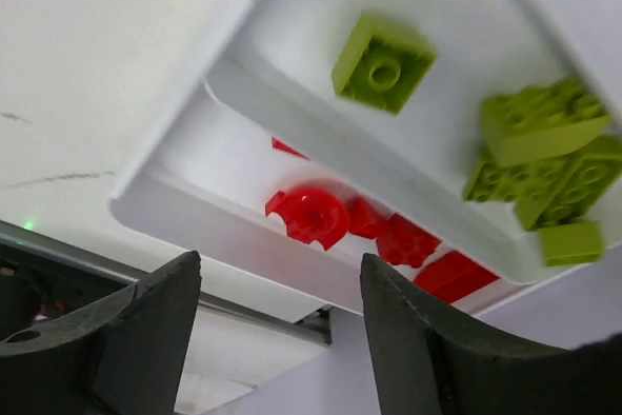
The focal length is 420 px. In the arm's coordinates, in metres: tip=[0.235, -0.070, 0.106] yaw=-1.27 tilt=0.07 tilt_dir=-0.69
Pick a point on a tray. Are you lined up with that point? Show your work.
Tray: pixel (184, 212)
Going straight down, the gripper lands at: (274, 110)
Gap right in the image ≈ -0.055 m
Gap up in the image ≈ -0.056 m
Image right, in the arm's axes = (cos(yaw), sin(yaw)) = (cos(-1.27), sin(-1.27)) = (0.296, -0.955)
Image up, in the arm's axes = (-sin(yaw), cos(yaw)) = (0.955, 0.296)
Move = gap right × image right + gap up × image up = -0.055 × (0.296, -0.955) + (-0.056) × (0.955, 0.296) = (-0.070, 0.036) m
Goal = tip + move = (0.235, -0.070) + (-0.070, 0.036) = (0.165, -0.034) m
Distance to move = √((-0.070)² + 0.036²) = 0.079 m
Lined up (within 0.02 m)? 0.079 ≥ 0.02, so no
